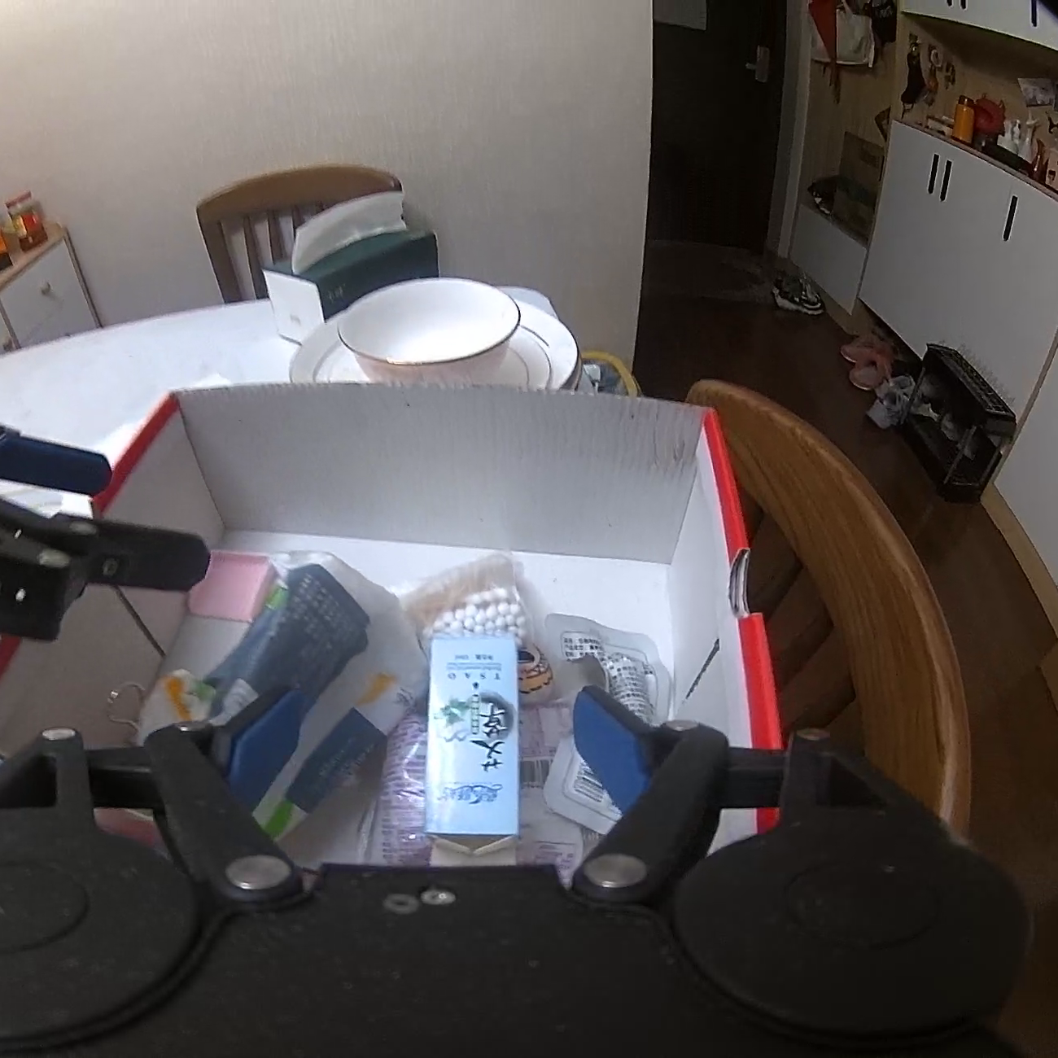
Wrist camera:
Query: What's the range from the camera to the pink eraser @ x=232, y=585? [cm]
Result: 34.5 centimeters.
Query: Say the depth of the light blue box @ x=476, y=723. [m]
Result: 0.196 meters.
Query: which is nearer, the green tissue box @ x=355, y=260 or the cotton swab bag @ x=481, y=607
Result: The cotton swab bag.
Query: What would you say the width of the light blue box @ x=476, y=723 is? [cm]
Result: 3.0 centimeters.
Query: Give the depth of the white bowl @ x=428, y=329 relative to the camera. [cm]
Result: 40.0 centimeters.
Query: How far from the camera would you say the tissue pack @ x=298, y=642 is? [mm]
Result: 194 millimeters.
